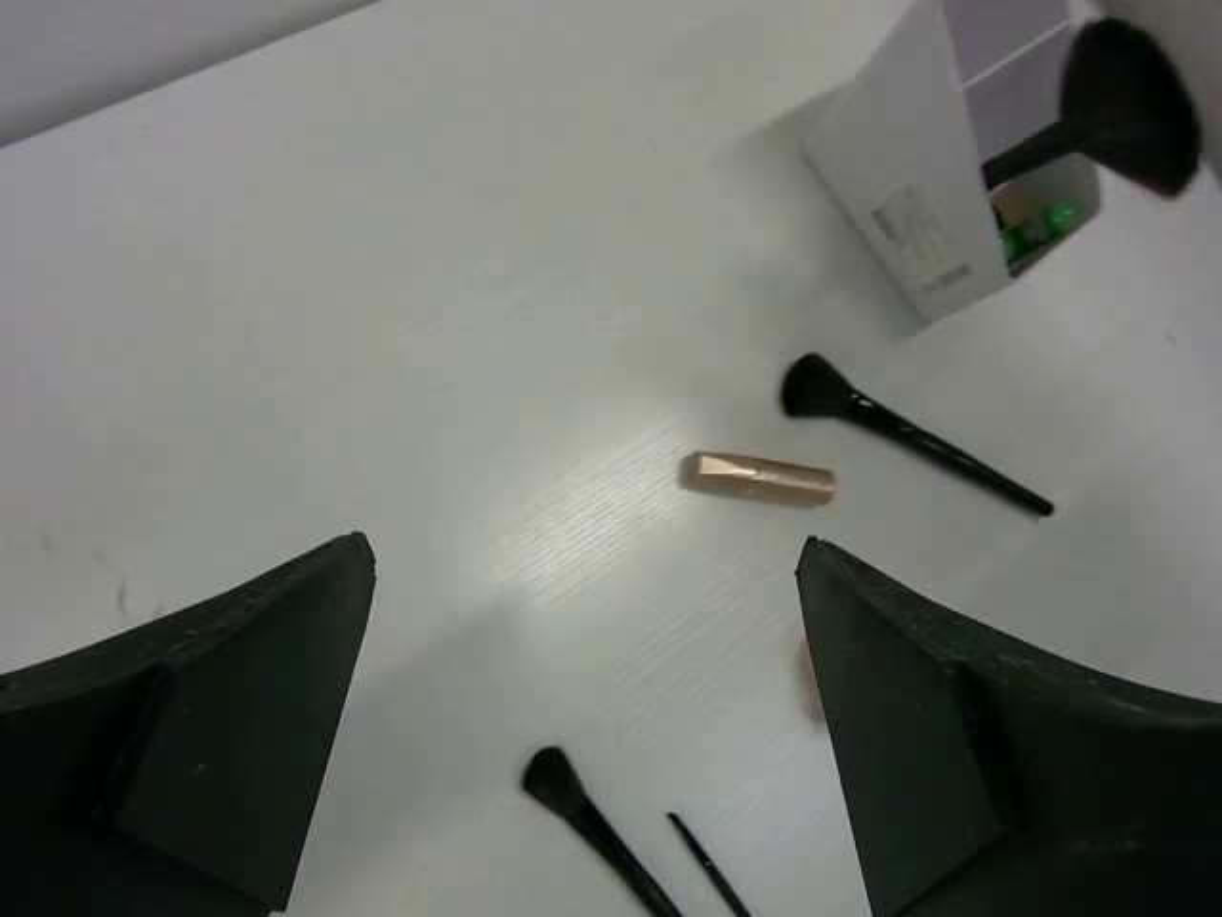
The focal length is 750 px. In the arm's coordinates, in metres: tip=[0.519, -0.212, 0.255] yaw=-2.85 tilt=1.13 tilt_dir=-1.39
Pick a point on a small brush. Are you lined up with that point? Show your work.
Small brush: at (1131, 119)
Spot straight below the gripper: (498, 612)
Offset right in the image ≈ 0.241 m
Offset up in the image ≈ 0.190 m
Image right, in the arm's axes = (cos(yaw), sin(yaw)) = (cos(-2.85), sin(-2.85)) = (-0.958, -0.287)
Image up, in the arm's axes = (-sin(yaw), cos(yaw)) = (0.287, -0.958)
Move = offset right · image right + offset up · image up = 0.241 · (-0.958, -0.287) + 0.190 · (0.287, -0.958) = (-0.176, -0.251) m
New position = tip + move = (0.519, -0.212) + (-0.176, -0.251) = (0.343, -0.463) m
Length of the move = √((-0.176)² + (-0.251)²) = 0.307 m
Lined up (within 0.02 m)? 0.307 ≥ 0.02, so no
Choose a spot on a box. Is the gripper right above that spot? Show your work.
Box: at (940, 85)
Spot straight below the gripper: (498, 612)
Offset right in the image ≈ 0.200 m
Offset up in the image ≈ 0.248 m
Image right, in the arm's axes = (cos(yaw), sin(yaw)) = (cos(-2.85), sin(-2.85)) = (-0.958, -0.287)
Image up, in the arm's axes = (-sin(yaw), cos(yaw)) = (0.287, -0.958)
Move = offset right · image right + offset up · image up = 0.200 · (-0.958, -0.287) + 0.248 · (0.287, -0.958) = (-0.120, -0.295) m
New position = tip + move = (0.519, -0.212) + (-0.120, -0.295) = (0.399, -0.507) m
Length of the move = √((-0.120)² + (-0.295)²) = 0.318 m
Lined up (within 0.02 m)? 0.318 ≥ 0.02, so no
